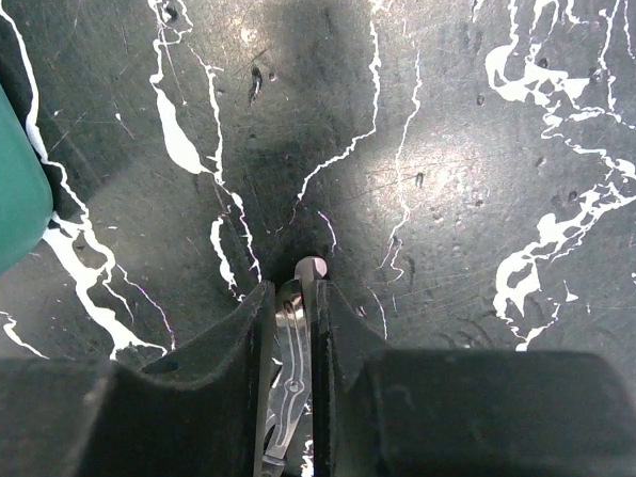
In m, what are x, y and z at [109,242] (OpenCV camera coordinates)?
(-0.072, 0.001, 0.144)

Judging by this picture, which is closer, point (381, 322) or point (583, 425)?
point (583, 425)

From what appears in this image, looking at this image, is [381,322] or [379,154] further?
[381,322]

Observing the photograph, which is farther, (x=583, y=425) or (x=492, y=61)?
(x=492, y=61)

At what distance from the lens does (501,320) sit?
0.516 ft

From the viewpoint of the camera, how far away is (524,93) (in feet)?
0.405

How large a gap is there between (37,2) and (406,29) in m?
0.101

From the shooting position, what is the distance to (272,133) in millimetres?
129

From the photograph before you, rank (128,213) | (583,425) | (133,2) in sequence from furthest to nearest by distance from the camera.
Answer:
(128,213) > (133,2) > (583,425)

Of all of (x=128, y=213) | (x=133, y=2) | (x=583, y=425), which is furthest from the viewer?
(x=128, y=213)

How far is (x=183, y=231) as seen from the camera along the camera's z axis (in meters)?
0.142

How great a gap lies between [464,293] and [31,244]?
0.146 m

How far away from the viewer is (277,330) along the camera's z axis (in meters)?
0.157

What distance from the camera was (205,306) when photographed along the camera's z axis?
0.155 metres

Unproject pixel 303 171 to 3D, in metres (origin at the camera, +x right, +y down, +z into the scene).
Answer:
(-0.005, -0.021, 0.133)

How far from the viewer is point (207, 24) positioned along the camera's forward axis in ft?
0.380

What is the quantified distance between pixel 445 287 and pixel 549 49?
81mm

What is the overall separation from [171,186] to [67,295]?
0.061 meters

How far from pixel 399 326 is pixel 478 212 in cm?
5.1

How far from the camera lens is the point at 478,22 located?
0.380 ft

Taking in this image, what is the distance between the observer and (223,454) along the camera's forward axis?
0.061 meters

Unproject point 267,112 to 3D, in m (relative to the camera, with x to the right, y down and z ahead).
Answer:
(-0.015, -0.038, 0.126)

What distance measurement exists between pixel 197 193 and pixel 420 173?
0.072 m
